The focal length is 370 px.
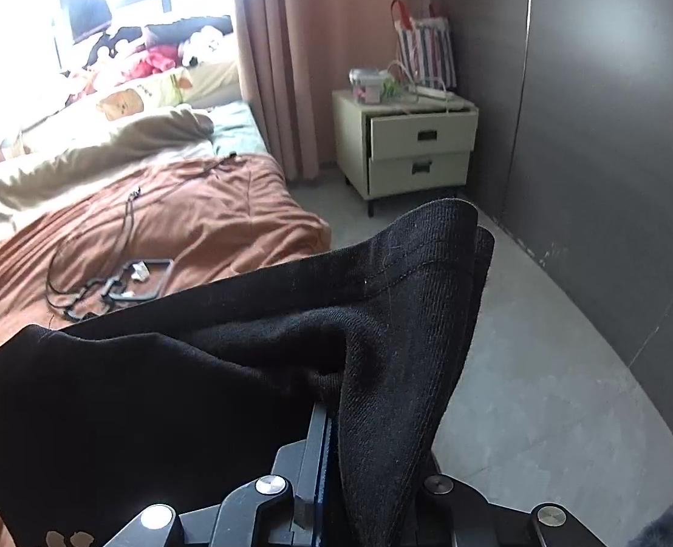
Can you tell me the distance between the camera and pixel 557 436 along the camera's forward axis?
708 millimetres

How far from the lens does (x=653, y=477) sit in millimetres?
566

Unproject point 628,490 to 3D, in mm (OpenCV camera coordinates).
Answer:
(638, 455, 561)

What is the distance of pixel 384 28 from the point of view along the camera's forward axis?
4.043ft

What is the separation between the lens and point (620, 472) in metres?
0.60

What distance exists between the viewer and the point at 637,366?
0.82 meters

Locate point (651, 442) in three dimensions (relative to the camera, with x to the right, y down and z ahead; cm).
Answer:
(77.0, 39.0, 64.0)

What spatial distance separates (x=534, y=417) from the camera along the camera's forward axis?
758mm

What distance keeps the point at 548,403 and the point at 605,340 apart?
1.122ft

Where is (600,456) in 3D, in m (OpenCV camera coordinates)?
(0.593, 0.394, 0.646)

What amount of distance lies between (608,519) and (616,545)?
63 millimetres

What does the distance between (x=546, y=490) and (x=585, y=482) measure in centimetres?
10.1

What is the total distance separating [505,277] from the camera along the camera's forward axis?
3.905ft

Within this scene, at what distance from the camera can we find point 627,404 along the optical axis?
74.1 cm

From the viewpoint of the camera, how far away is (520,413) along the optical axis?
0.77 metres
